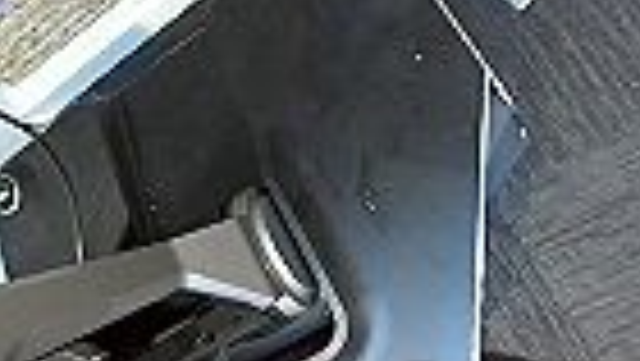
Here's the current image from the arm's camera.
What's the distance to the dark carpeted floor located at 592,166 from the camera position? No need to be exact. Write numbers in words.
Sixty-three centimetres
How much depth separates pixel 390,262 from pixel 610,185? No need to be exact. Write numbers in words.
Twenty-four centimetres
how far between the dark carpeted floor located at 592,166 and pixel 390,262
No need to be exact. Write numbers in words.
Forty-three centimetres
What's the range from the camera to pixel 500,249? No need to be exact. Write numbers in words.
Sixty-six centimetres
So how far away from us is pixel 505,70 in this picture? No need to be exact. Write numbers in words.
Sixty-six centimetres
